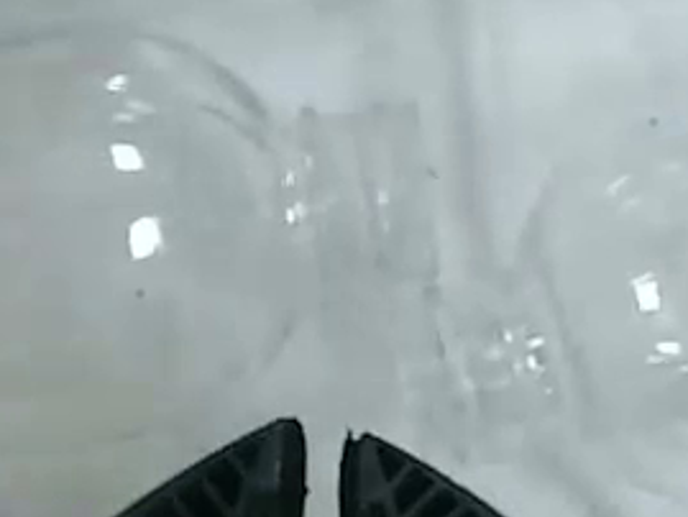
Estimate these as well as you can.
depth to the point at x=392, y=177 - 5.6 in
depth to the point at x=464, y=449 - 5.5 in
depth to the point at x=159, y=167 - 5.7 in
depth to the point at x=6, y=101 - 5.7 in
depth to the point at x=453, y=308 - 5.5 in
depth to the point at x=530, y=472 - 5.5 in
